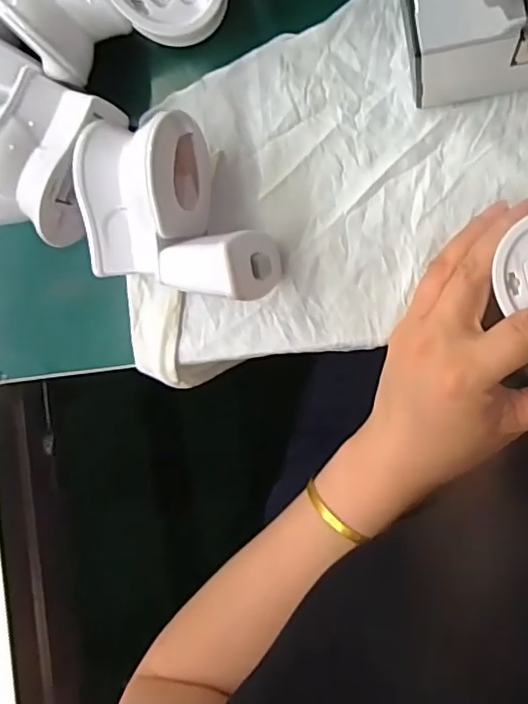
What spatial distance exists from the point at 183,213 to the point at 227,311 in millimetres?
67

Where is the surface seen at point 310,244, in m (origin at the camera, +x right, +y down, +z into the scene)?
(0.028, -0.066, 0.349)

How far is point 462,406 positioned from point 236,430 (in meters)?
0.929

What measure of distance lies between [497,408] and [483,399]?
0.074 ft

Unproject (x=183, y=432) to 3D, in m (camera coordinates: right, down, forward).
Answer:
(-0.147, 0.147, 1.144)

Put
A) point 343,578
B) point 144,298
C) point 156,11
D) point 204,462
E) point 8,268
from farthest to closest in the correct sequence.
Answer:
point 204,462 → point 8,268 → point 144,298 → point 156,11 → point 343,578

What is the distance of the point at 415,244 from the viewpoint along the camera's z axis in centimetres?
33.1

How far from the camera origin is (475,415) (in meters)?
0.275

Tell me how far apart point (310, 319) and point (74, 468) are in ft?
2.573

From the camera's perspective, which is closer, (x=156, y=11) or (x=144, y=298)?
(x=156, y=11)

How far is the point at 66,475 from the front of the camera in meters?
1.024

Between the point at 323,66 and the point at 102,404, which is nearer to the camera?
the point at 323,66

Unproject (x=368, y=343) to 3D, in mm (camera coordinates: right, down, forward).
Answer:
(63, -5, 350)

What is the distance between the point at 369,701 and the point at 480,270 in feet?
0.620

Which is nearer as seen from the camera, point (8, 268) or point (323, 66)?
point (323, 66)

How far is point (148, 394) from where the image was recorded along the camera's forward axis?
1.107 m

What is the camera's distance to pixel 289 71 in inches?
13.50

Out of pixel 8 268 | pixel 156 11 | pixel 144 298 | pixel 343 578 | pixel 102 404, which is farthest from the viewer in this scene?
pixel 102 404

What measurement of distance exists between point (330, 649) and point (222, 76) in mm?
315

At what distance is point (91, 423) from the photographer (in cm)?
103.5

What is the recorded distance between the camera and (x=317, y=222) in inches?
13.68

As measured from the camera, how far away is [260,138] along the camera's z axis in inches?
13.86

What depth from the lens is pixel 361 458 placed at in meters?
0.333
